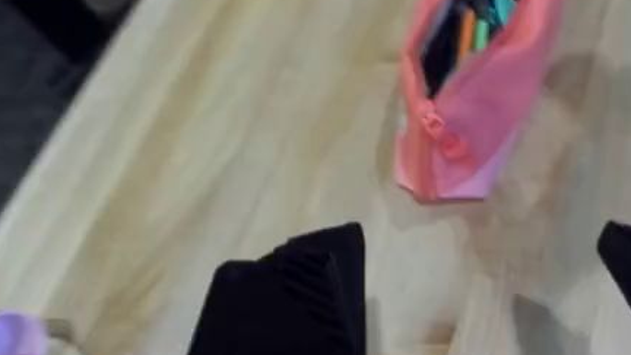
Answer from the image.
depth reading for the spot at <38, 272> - 0.468 m
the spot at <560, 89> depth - 0.444 m
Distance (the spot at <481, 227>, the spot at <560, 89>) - 0.144 m
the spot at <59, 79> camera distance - 1.674 m
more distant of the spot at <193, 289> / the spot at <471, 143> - the spot at <193, 289>
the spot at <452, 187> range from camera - 0.391 m
